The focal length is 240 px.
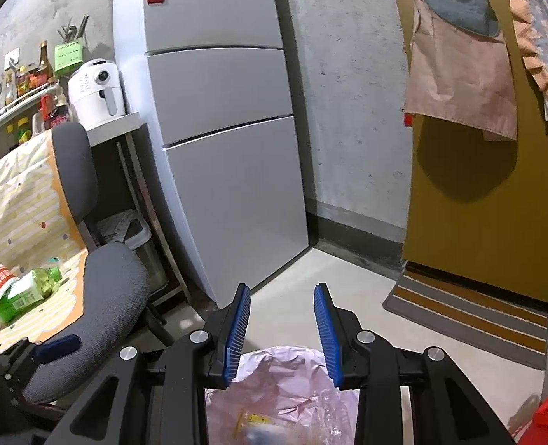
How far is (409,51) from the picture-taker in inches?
17.69

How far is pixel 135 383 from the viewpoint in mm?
50

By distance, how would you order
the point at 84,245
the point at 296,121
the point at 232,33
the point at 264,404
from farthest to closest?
the point at 296,121 > the point at 232,33 > the point at 84,245 > the point at 264,404

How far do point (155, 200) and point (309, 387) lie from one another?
768 millimetres

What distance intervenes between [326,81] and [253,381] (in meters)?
0.935

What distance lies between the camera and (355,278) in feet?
2.934

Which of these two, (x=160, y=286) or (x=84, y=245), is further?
(x=160, y=286)

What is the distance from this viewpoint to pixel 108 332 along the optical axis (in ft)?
0.757

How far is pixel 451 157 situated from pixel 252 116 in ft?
2.017

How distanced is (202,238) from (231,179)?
20.1 centimetres

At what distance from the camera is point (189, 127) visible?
0.586m

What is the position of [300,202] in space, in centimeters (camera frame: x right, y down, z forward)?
(10.8, -8.4, 98.5)

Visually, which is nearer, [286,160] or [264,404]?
[264,404]

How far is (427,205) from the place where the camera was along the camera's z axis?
0.638 m

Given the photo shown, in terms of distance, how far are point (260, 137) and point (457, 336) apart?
93.2 cm

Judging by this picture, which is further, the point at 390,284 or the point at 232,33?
the point at 390,284

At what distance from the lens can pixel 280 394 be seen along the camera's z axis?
421mm

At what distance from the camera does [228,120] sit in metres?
0.664

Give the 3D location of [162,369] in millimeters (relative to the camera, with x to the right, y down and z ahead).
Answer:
(-37, 47, 61)

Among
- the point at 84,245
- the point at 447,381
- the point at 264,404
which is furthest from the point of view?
the point at 84,245

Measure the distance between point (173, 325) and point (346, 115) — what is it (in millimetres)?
1025

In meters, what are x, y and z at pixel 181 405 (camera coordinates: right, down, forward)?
(-0.024, 0.046, 0.044)

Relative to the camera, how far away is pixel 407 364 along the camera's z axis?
0.194ft
